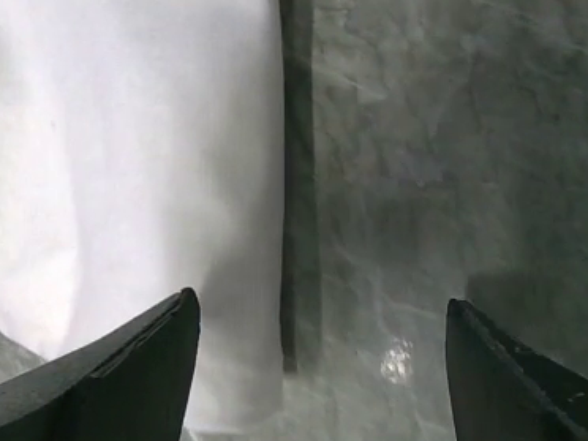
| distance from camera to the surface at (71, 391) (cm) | 8.9 |
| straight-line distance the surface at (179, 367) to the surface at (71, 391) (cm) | 4.8 |
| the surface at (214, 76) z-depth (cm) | 15.9 |
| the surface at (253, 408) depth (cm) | 17.8 |
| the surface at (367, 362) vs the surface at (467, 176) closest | surface at (467, 176) |
